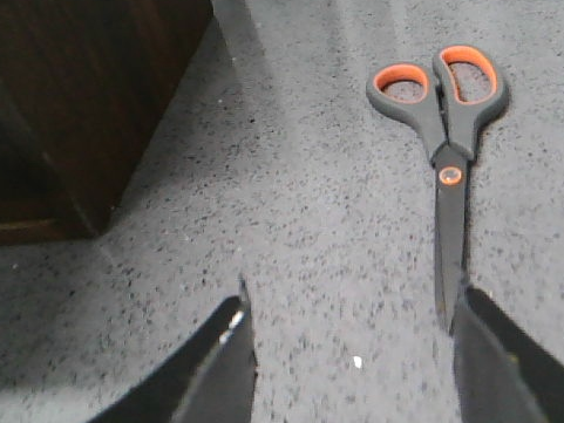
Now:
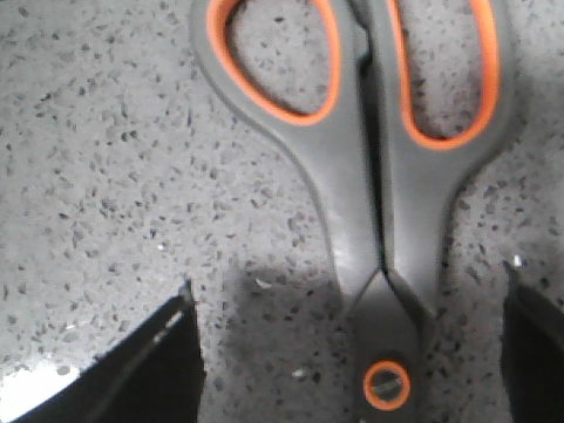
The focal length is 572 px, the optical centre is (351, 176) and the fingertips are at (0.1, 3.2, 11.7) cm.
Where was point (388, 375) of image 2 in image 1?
[450, 171]
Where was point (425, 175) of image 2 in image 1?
[465, 111]
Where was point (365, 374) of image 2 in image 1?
[439, 172]
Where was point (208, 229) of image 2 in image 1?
[368, 148]
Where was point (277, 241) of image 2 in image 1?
[399, 150]
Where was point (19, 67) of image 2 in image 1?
[293, 111]
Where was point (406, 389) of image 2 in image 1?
[459, 175]
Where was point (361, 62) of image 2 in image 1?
[437, 87]
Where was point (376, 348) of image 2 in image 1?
[444, 164]
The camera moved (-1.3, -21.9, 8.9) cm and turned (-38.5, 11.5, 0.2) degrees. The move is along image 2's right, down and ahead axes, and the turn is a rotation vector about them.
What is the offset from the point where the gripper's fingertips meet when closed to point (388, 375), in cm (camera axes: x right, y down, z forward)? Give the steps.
Same point in image 1: (450, 171)
Lens distortion: small
With the camera's turn undone = (450, 171) rotated by (38.5, -11.5, -0.2) degrees = (340, -285)
Shift in y = -285 - 375 = -660 px
Pixels from centre = -285 - 176 = -461 px
Depth = (focal length · move down - pixels from centre · move ahead) / shift = (572 · (-21.9) - (-461) · 8.9) / (-660) = (-12526.8 - (-4102.9)) / (-660) = -8423.9 / (-660) = 12.8 cm
Right of the camera = (x - centre x) · depth / focal length = (388 - 351) · 12.8 / 572 = 0.8 cm
Down from the camera = (y - centre y) · depth / focal length = (375 - 176) · 12.8 / 572 = 4.5 cm
From the fingertips = (right, down, depth) - fingertips = (0.8, 4.5, 12.8) - (0.1, 3.2, 11.7) = (0.7, 1.3, 1.1) cm
Would the fingertips close on that exact spot? maybe
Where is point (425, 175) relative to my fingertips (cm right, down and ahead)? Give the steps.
Same point in image 1: (465, 111)
Lens distortion: small
With the camera's turn undone = (465, 111) rotated by (38.5, -11.5, -0.2) degrees = (364, -388)
Shift in y = -388 - 175 = -563 px
Pixels from centre = -388 - 176 = -564 px
Depth = (focal length · move down - pixels from centre · move ahead) / shift = (572 · (-21.9) - (-564) · 8.9) / (-563) = (-12526.8 - (-5019.6)) / (-563) = -7507.2 / (-563) = 13.3 cm
Right of the camera = (x - centre x) · depth / focal length = (425 - 351) · 13.3 / 572 = 1.7 cm
Down from the camera = (y - centre y) · depth / focal length = (175 - 176) · 13.3 / 572 = 0.0 cm
From the fingertips = (right, down, depth) - fingertips = (1.7, 0.0, 13.3) - (0.1, 3.2, 11.7) = (1.6, -3.2, 1.6) cm
Would the fingertips close on that exact spot? no
